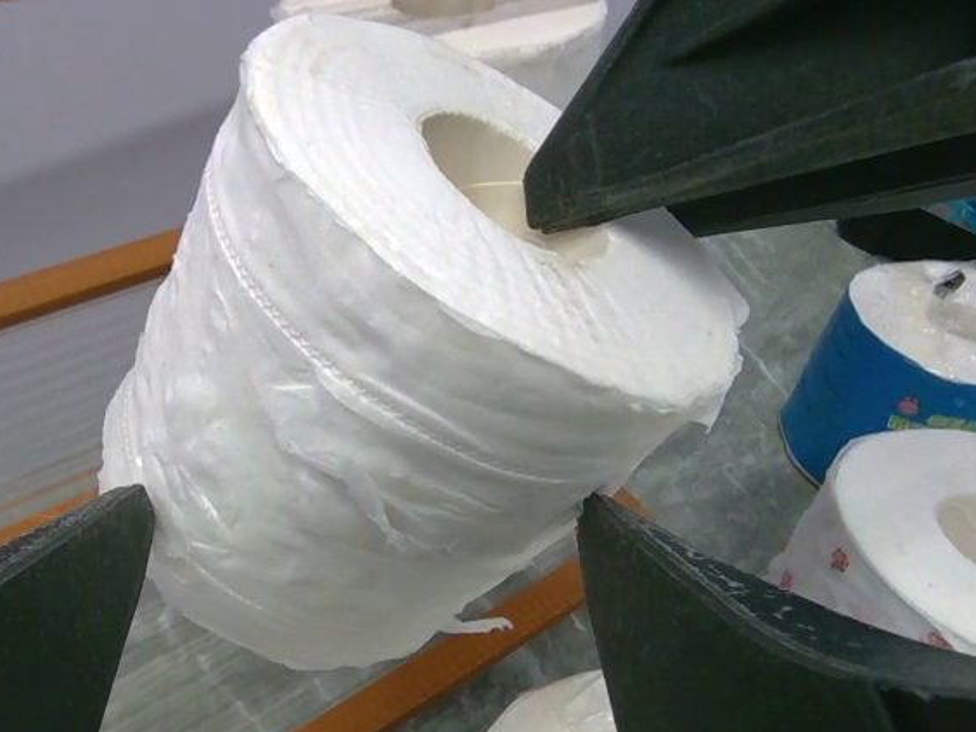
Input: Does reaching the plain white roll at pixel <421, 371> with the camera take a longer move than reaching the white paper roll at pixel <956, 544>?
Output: No.
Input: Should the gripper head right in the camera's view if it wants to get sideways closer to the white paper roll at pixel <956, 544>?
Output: Yes.
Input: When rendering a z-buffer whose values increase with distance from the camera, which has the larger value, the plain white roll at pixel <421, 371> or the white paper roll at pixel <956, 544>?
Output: The white paper roll.
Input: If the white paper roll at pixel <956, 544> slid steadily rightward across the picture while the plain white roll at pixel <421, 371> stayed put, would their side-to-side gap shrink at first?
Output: No.
